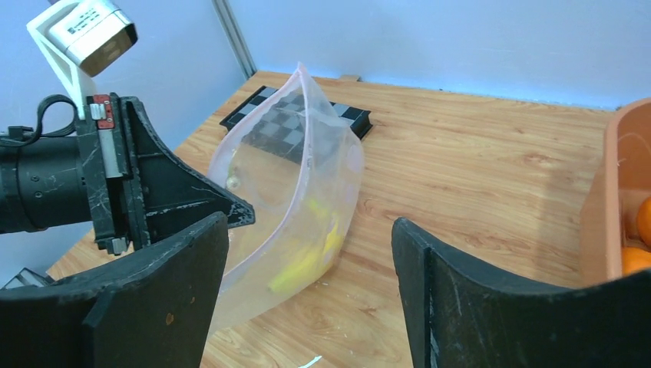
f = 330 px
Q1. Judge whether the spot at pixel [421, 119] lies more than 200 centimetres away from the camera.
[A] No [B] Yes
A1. A

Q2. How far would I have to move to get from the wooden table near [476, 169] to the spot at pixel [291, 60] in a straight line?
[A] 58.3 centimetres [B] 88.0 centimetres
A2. A

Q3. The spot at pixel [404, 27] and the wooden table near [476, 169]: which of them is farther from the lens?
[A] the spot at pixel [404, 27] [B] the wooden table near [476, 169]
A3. A

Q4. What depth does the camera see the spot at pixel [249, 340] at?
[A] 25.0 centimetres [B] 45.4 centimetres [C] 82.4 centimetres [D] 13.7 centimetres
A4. B

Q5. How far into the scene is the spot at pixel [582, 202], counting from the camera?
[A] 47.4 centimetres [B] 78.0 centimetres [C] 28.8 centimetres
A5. A

